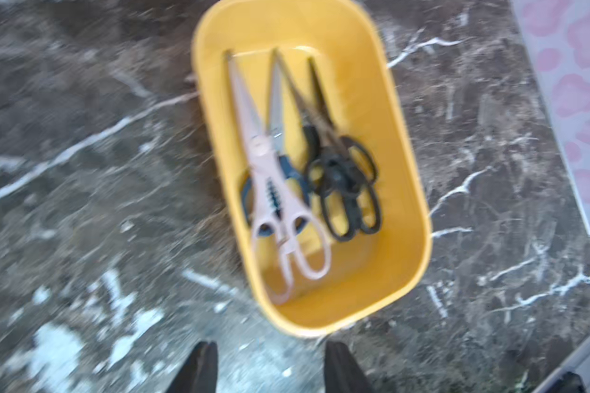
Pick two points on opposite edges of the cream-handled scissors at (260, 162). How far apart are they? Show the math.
True size ≈ 18.8 cm
Opposite edges: (227, 69), (301, 274)
Size in the image = √((301 - 227)² + (274 - 69)²) = 218 px
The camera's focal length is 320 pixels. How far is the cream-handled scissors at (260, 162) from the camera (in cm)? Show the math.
Depth = focal length × true size / size in the image = 320 × 18.8 / 218 = 27.6 cm
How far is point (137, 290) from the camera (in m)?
0.251
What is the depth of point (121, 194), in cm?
25.5
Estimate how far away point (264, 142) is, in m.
0.279
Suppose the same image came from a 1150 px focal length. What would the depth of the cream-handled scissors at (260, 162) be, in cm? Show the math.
Depth = focal length × true size / size in the image = 1150 × 18.8 / 218 = 99.2 cm
